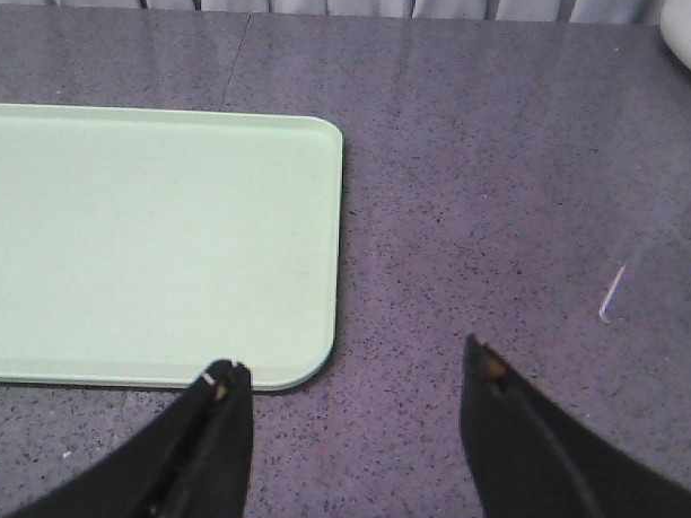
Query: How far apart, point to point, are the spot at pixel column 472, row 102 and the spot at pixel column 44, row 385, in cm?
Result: approximately 41.9cm
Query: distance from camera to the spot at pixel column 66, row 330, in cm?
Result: approximately 33.0cm
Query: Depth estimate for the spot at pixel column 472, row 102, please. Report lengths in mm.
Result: approximately 525mm
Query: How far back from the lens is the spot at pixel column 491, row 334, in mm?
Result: approximately 340mm
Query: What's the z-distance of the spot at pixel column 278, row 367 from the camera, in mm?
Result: approximately 316mm
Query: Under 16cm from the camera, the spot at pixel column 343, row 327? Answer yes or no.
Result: no
